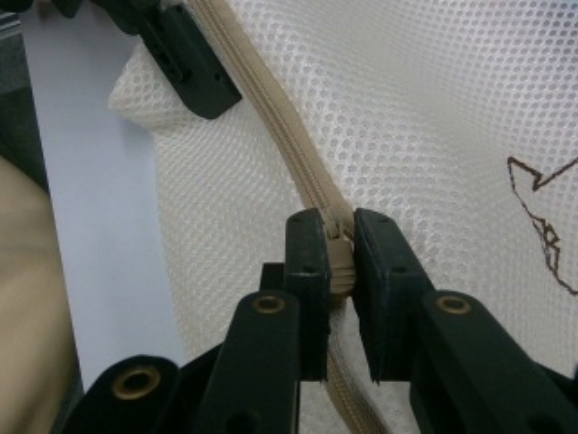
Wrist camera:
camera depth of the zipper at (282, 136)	0.123 m
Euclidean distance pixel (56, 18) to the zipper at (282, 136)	0.178 m
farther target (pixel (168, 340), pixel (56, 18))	Pixel (56, 18)
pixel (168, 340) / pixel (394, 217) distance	0.099 m
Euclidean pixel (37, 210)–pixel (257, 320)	0.239 m
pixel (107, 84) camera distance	0.197 m
